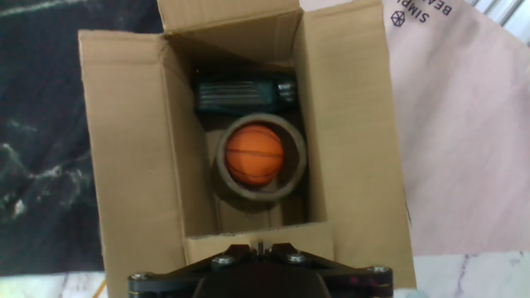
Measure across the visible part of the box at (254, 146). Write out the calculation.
Actual span ~ 20.7 cm
Endpoints: (93, 165), (395, 131)
Span in pixels = sqrt((395 - 93)**2 + (165 - 131)**2) = 304 px
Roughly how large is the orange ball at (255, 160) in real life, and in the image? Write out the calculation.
Actual span ~ 5.9 cm
Endpoints: (255, 125), (255, 185)
Span in pixels = 185 - 125 = 60 px
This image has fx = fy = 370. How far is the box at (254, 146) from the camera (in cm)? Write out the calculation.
Depth = focal length * actual span / span in pixels = 370 * 20.7 / 304 = 25.2 cm
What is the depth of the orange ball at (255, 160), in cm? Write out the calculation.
Depth = focal length * actual span / span in pixels = 370 * 5.9 / 60 = 36.4 cm
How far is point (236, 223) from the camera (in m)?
0.408
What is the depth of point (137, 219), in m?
0.263
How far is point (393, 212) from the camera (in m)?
0.256
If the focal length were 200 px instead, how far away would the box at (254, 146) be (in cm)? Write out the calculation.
Depth = focal length * actual span / span in pixels = 200 * 20.7 / 304 = 13.6 cm
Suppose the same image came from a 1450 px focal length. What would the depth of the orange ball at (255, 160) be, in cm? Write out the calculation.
Depth = focal length * actual span / span in pixels = 1450 * 5.9 / 60 = 142.6 cm
